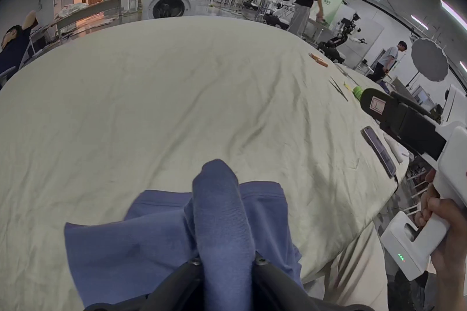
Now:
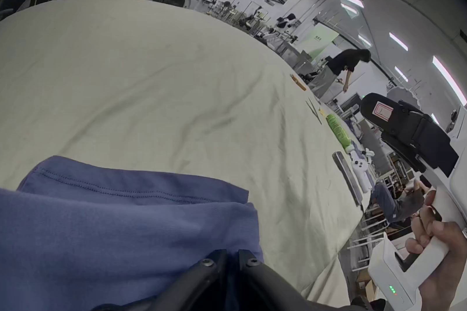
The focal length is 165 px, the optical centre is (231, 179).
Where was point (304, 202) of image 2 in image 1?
[331, 184]
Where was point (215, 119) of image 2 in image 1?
[248, 132]
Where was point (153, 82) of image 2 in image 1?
[194, 114]
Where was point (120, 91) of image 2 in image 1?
[173, 129]
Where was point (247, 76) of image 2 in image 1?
[267, 77]
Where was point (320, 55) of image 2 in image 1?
[335, 18]
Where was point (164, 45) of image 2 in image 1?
[189, 72]
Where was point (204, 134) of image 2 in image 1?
[243, 147]
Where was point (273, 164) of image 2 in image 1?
[300, 157]
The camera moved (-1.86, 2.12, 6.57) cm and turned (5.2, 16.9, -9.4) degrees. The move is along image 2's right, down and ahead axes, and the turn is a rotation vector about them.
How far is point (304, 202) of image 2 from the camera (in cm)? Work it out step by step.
In image 1: (331, 184)
Lens distortion: too large to triangulate
Depth by eye ≈ 22.0 cm
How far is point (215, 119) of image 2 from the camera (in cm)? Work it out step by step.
In image 1: (248, 132)
Lens distortion: small
Corrected for the turn = (248, 132) rotated by (-5.2, -16.9, 9.4) degrees = (205, 147)
Parallax in y = 147 - 119 = 28 px
Pixels from centre = 147 - 179 = -32 px
Depth = (focal length · move down - pixels from centre · move ahead) / parallax = (165 · 2.12 - (-32) · 6.57) / 28 = (349.8 - (-210.24)) / 28 = 560.04 / 28 = 20.0 cm
